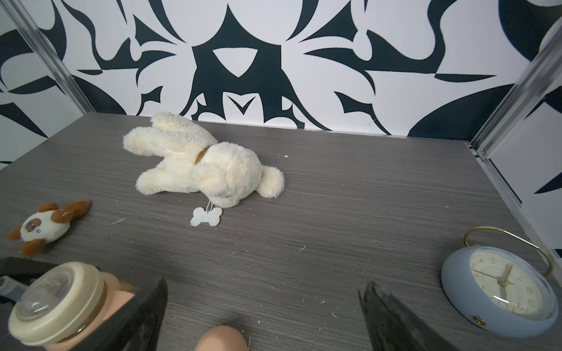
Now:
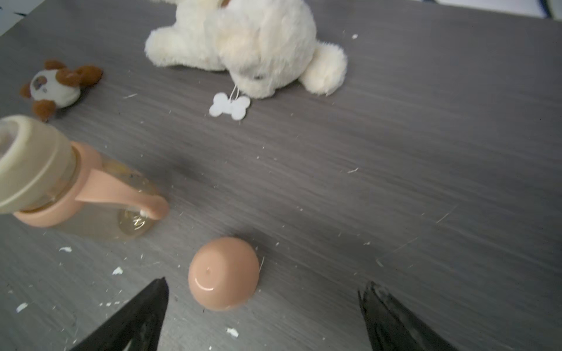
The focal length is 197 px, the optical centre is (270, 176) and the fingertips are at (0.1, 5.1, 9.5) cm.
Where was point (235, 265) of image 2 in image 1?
[230, 346]
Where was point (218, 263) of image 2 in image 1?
[218, 348]
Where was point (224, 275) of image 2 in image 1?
out of view
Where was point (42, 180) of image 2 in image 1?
[87, 308]
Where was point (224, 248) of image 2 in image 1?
[219, 335]
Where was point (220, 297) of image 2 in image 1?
out of view
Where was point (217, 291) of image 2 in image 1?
out of view
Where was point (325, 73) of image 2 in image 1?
[271, 185]
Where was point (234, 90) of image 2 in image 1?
[209, 204]
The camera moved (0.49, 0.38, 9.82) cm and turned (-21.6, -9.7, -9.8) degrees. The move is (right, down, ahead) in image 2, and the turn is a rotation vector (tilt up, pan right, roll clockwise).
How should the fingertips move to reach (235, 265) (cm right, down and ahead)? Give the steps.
Same point in image 1: (230, 346)
Lens distortion: small, but non-square pixels can throw off triangulation
Depth ≈ 15.9 cm
Right of the camera ≈ -2.8 cm
Down from the camera ≈ 6.7 cm
From the fingertips = (right, down, depth) - fingertips = (-2.8, 6.7, 15.9) - (0.1, 5.1, 9.5) = (-2.9, 1.6, 6.4) cm
Between the fingers? no
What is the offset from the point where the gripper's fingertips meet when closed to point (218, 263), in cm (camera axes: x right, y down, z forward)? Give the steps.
Same point in image 1: (218, 348)
Lens distortion: small, but non-square pixels can throw off triangulation
Depth ≈ 15.4 cm
Right of the camera ≈ -4.1 cm
Down from the camera ≈ 6.3 cm
From the fingertips = (right, down, depth) - fingertips = (-4.1, 6.3, 15.4) - (0.1, 5.1, 9.5) = (-4.2, 1.2, 5.9) cm
Between the fingers? no
